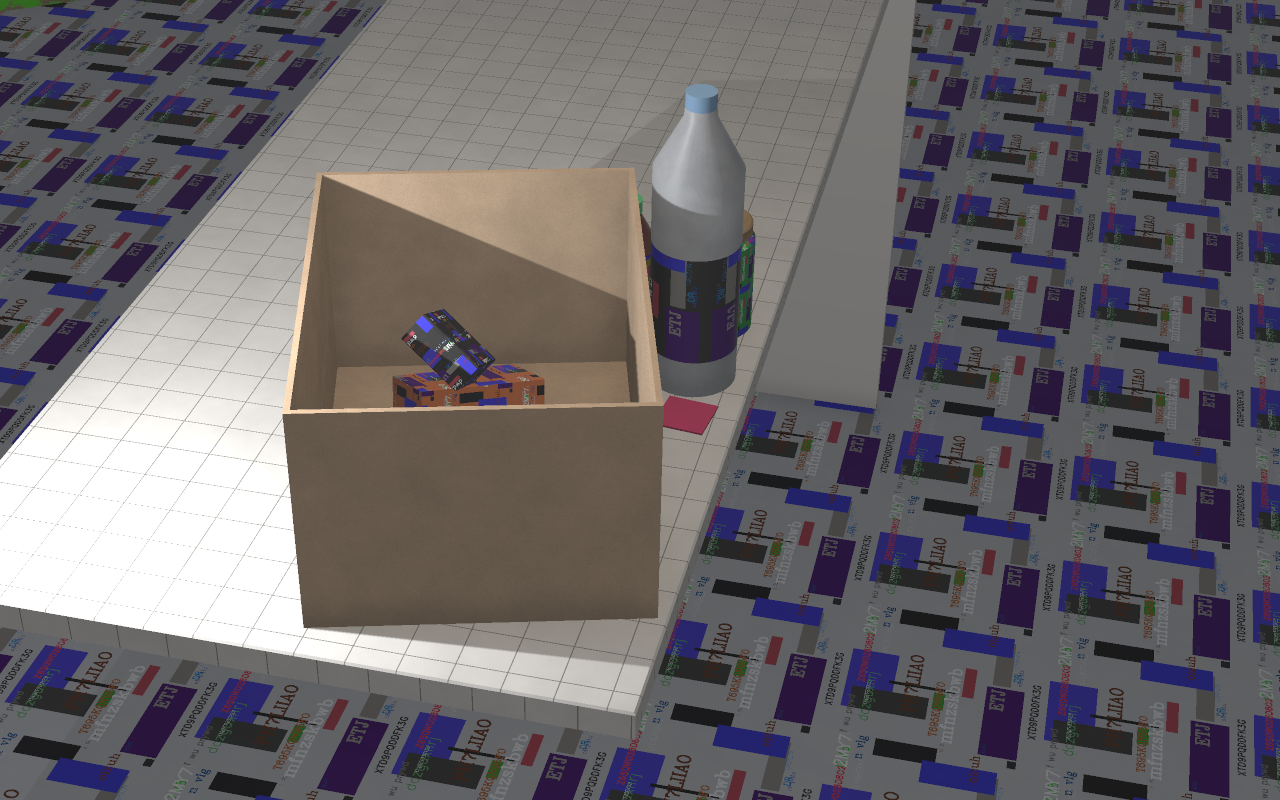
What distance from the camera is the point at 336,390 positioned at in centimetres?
204.1

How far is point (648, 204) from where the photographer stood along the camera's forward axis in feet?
7.769

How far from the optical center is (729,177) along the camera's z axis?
1.923m

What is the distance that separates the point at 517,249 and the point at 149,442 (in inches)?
15.59

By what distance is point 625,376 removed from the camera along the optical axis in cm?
207.0

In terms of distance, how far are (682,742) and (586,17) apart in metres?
1.034

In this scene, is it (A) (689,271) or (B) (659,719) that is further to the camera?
(B) (659,719)

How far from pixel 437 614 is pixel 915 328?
2289mm

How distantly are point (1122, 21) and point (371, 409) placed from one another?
3844 millimetres

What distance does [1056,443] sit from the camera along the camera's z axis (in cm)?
361.0

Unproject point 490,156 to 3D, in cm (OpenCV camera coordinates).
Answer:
(-17.7, -28.9, 245.8)

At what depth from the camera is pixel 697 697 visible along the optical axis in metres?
3.061

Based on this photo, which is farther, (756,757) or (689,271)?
(756,757)

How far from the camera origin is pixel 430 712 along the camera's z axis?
3.025 m

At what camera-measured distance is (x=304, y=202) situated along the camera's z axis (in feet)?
7.740

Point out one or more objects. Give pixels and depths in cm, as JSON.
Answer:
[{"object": "box", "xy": [448, 349], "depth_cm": 180.4}]

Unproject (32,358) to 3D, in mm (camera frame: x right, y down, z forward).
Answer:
(-1107, -76, 3780)

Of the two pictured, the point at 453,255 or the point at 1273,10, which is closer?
the point at 453,255
